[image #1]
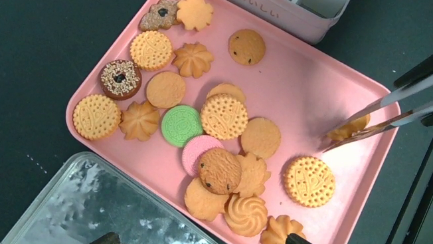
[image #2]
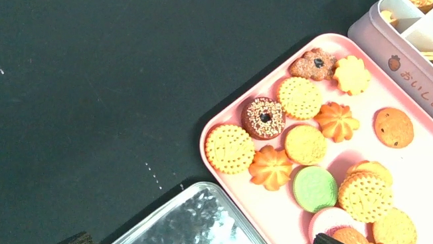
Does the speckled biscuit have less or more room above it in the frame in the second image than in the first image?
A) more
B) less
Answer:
B
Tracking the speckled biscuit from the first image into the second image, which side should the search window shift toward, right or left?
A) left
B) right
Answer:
B
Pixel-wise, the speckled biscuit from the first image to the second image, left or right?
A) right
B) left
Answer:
A
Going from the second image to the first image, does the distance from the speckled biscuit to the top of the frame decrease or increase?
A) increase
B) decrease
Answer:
A
